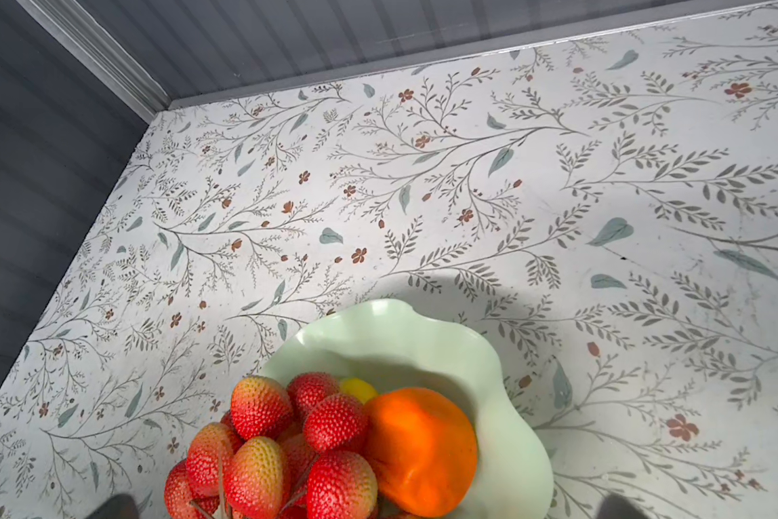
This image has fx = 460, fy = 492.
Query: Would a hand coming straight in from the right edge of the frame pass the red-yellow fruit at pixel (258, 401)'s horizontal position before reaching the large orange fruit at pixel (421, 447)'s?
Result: no
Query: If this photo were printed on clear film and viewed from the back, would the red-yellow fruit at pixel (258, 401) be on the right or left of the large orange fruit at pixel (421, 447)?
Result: right
